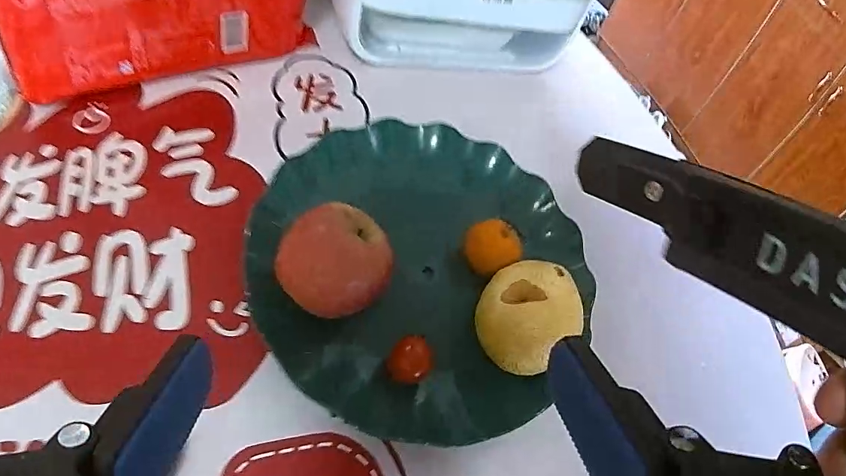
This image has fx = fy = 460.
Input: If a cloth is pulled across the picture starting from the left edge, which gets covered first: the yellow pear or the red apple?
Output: the red apple
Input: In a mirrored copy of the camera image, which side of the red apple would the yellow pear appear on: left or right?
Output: left
